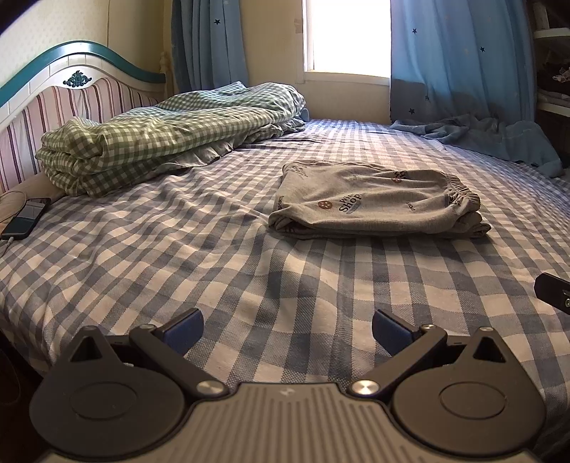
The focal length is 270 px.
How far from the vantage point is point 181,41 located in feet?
3.60

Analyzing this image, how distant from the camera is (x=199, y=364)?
5.65 inches

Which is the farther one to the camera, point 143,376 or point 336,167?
point 336,167

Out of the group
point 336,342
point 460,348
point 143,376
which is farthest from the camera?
point 336,342

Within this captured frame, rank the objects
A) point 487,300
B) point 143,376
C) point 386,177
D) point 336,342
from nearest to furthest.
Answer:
point 143,376 → point 336,342 → point 487,300 → point 386,177

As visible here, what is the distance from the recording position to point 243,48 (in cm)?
118.7

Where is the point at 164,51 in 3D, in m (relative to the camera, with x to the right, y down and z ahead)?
(-0.786, -1.234, 1.193)

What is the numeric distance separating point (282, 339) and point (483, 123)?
5.226 feet

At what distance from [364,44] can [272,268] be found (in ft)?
5.00

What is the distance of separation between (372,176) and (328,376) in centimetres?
31.7

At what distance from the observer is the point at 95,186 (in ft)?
1.40

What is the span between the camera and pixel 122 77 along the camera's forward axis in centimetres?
95.7

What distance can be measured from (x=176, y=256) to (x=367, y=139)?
817 mm

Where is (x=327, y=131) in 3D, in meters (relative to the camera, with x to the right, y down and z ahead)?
(0.146, -0.423, 0.905)

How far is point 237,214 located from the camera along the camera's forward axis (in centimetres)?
31.1

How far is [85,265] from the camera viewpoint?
0.760 ft

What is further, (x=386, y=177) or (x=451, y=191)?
(x=386, y=177)

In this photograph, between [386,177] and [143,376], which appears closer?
[143,376]

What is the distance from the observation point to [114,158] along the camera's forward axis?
1.284 feet

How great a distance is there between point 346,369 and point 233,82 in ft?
5.04

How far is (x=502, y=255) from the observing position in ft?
0.79

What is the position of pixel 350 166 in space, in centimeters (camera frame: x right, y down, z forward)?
(9.7, -12.3, 39.0)

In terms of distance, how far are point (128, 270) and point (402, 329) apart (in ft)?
0.78
